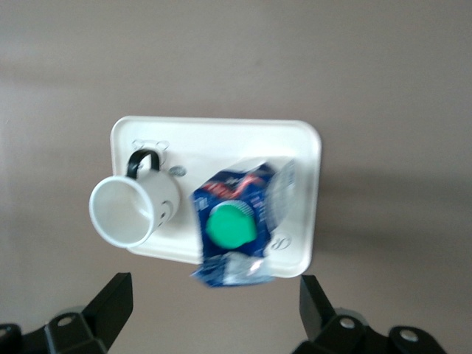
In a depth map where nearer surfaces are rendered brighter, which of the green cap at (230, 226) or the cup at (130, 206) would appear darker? the cup
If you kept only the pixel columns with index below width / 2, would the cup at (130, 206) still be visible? yes
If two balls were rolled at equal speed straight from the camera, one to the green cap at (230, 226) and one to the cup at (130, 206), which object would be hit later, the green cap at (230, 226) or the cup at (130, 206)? the cup
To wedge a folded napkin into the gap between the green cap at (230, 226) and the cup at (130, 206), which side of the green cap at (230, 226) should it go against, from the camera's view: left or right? left
